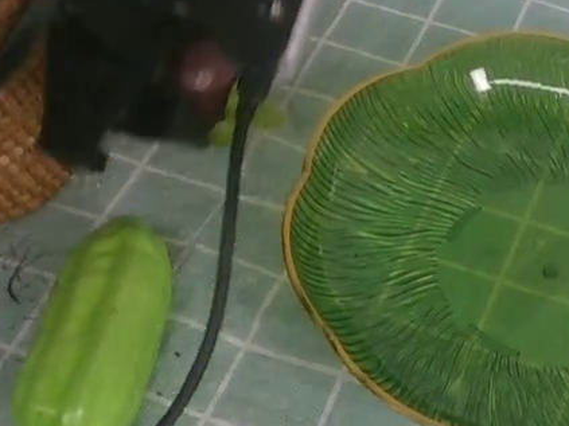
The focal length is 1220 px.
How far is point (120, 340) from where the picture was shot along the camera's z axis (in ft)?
1.714

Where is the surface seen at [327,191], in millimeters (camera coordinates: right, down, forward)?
(21, -10, 587)

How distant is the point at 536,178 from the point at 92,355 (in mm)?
244

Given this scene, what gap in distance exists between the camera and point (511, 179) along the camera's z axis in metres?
0.618

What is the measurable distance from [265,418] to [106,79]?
16.6cm

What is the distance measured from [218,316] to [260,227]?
2.80 inches

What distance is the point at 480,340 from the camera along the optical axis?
556 millimetres

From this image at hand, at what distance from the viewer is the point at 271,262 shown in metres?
0.591

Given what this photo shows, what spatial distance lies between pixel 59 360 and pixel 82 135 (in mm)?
100

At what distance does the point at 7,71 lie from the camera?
48.2 centimetres

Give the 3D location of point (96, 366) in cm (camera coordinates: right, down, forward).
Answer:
(-7.7, 6.3, 51.2)

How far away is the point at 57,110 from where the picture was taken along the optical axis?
0.473m

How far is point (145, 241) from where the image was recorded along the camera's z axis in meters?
0.559

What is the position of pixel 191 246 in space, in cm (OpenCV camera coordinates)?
(-4.4, 1.7, 60.1)

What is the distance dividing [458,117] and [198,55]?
0.674ft

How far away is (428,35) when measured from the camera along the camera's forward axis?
2.279 ft

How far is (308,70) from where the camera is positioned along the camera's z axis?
678 millimetres
